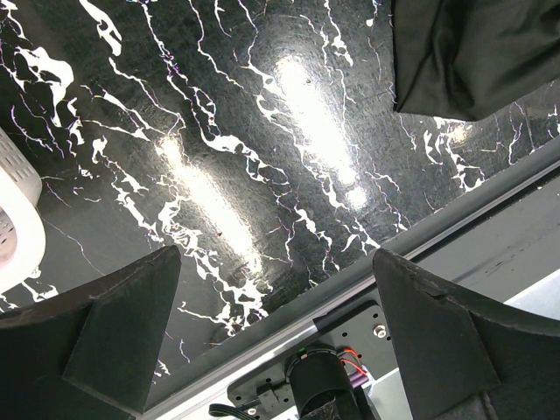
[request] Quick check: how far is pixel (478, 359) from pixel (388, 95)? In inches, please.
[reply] 10.9 inches
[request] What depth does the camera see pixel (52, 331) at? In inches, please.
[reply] 2.6 inches
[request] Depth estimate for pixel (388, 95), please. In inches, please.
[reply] 12.1 inches
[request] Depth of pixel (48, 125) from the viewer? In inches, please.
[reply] 10.5 inches
